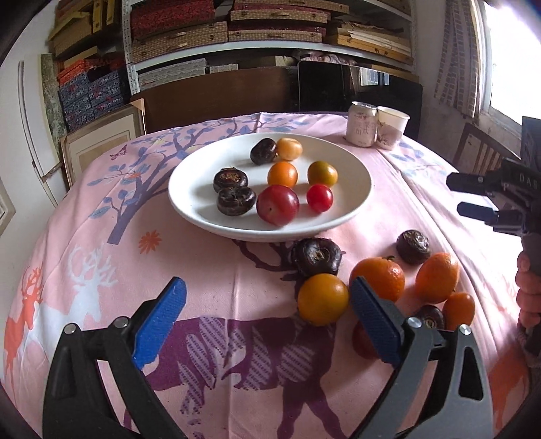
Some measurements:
[request] Estimate how far from the lens the paper cup seen at [391, 127] is. Measure in centimeters. Tell me briefly.
[reply] Roughly 33.4 centimeters.
[request] the depth at the red cherry tomato seen at [320, 198] in centimeters? Tell me briefly.
[reply] Close to 20.8 centimeters.
[request] How far into the scene is the drink can seen at [362, 124], counting from the camera in centimeters? Tell me briefly.
[reply] Maybe 35.0 centimeters.
[request] I wonder if the surface at [281, 289] is further away from the camera than the white plate seen at [193, 182].
[reply] No
[request] How much is the distance from the pink patterned tablecloth seen at [237, 338] to the red cherry tomato seen at [320, 198] in centimeters? Tell me briefly.
[reply] My estimate is 15.2 centimeters.
[request] From the camera, how far is the yellow-orange tomato seen at [323, 299] in centimeters? Tell me briefly.
[reply] 12.6 centimeters, roughly.
